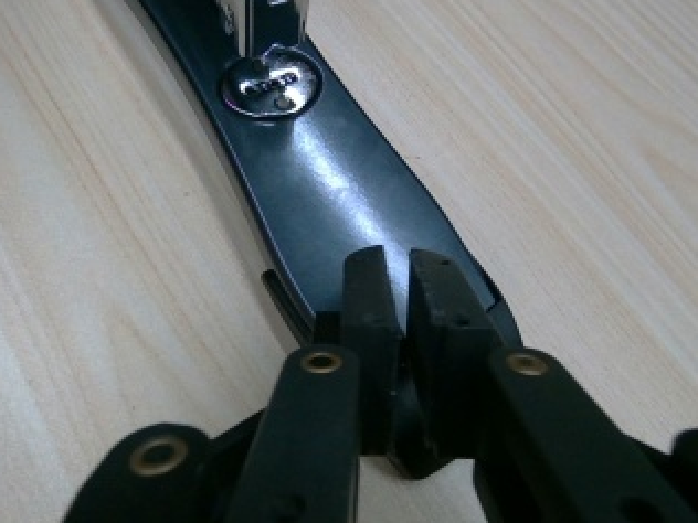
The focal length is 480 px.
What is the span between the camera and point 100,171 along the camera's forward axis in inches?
5.22

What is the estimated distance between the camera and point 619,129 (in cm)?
17.2

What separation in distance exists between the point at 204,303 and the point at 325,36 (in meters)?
0.102

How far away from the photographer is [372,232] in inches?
4.79

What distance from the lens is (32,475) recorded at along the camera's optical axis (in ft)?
0.339

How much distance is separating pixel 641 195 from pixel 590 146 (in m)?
0.024

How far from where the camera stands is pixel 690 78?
19.0 cm

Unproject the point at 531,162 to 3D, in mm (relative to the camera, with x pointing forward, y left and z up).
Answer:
(159, -61, 33)

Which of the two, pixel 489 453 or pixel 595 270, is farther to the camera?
pixel 595 270

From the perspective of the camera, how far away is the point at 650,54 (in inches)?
7.54

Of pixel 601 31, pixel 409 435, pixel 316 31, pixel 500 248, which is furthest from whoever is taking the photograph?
pixel 601 31

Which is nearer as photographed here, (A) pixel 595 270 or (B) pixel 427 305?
(B) pixel 427 305

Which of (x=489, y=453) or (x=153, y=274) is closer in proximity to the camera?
(x=489, y=453)

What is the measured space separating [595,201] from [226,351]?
125 mm

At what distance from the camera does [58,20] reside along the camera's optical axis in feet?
0.490

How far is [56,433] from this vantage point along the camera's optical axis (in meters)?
0.107

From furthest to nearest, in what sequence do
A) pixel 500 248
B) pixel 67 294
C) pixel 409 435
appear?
pixel 500 248, pixel 67 294, pixel 409 435

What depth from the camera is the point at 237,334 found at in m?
0.122

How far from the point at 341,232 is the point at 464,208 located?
4.8cm

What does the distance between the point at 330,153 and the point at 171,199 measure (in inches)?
1.80

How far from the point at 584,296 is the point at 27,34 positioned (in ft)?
0.610

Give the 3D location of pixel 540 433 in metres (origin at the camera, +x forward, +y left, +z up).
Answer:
(0.055, -0.022, -0.020)

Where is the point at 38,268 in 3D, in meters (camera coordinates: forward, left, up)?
(0.120, 0.077, -0.002)
